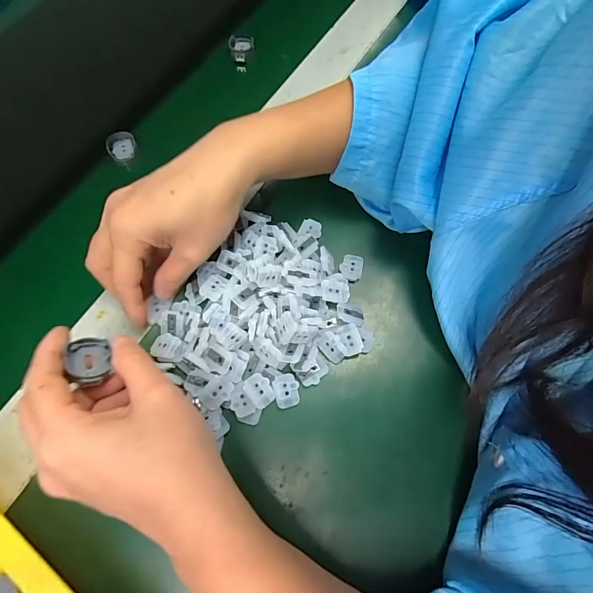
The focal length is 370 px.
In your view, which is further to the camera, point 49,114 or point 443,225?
point 49,114

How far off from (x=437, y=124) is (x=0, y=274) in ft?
1.206

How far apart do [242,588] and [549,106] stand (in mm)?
279

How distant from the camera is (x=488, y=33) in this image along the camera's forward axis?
0.223 meters

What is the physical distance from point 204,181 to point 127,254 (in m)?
0.065

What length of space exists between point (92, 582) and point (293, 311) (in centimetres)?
20.3

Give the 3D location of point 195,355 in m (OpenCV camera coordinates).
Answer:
(-0.068, 0.040, 0.252)

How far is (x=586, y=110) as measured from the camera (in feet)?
0.627

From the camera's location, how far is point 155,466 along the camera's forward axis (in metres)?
0.169

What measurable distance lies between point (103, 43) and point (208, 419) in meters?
0.848

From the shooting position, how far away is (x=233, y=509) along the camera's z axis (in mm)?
176

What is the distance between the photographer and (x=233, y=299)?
25.3cm

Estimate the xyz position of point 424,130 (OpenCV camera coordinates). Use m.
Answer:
(0.082, -0.107, 0.238)

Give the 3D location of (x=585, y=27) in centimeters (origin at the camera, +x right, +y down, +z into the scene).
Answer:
(14.3, -13.3, 18.4)

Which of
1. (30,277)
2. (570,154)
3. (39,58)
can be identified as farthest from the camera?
(39,58)

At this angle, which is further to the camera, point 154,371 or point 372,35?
point 372,35

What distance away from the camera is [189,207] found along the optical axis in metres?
0.222

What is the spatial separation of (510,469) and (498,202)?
0.486ft

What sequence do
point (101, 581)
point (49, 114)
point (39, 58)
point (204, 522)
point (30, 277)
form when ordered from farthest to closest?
point (49, 114)
point (39, 58)
point (30, 277)
point (101, 581)
point (204, 522)

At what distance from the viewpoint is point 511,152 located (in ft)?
0.694

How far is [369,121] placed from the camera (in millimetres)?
252

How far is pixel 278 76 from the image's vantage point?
0.411 metres

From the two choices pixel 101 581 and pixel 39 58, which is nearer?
pixel 101 581
